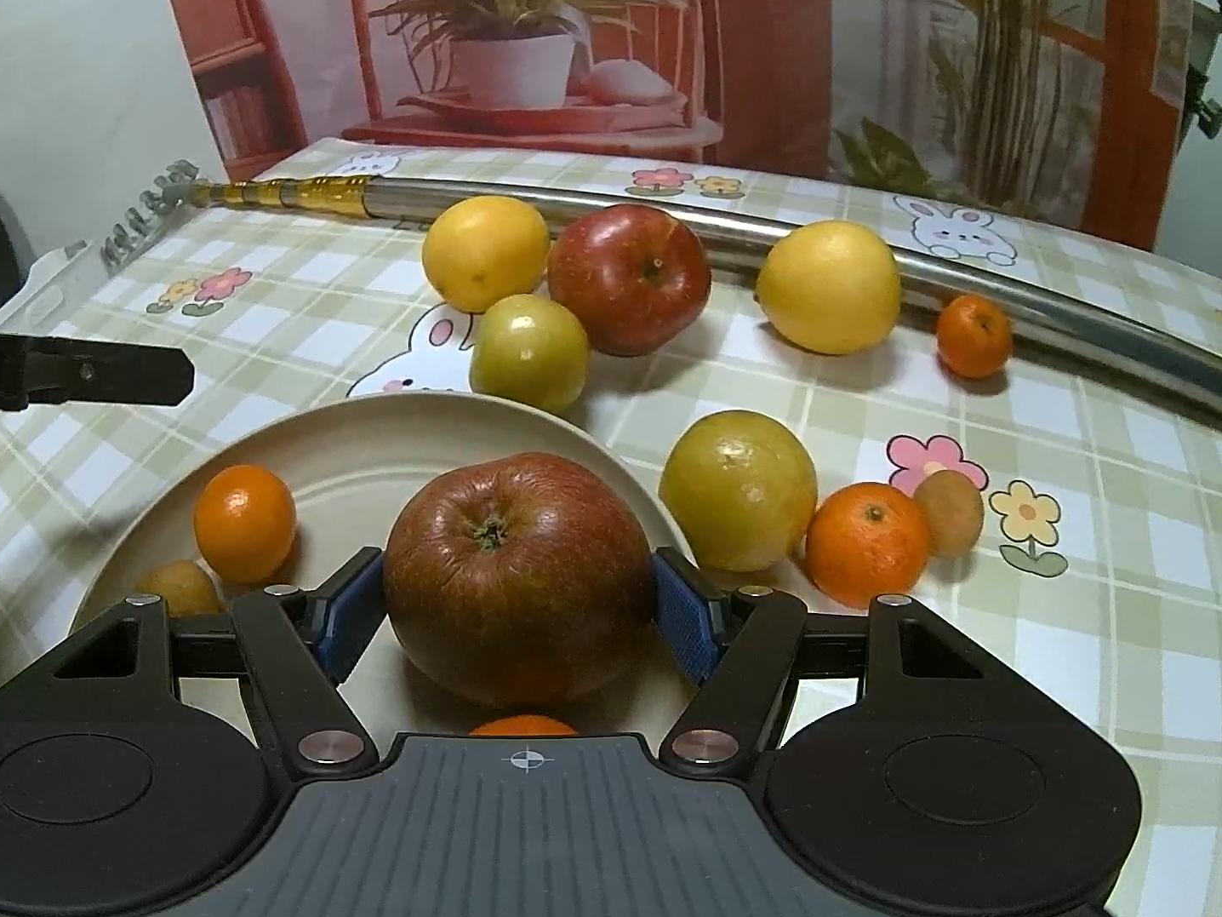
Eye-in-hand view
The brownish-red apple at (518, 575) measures 54 mm across.
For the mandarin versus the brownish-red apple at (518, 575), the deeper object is the mandarin.
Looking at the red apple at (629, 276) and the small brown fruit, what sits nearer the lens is the small brown fruit.
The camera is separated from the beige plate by 222 mm.
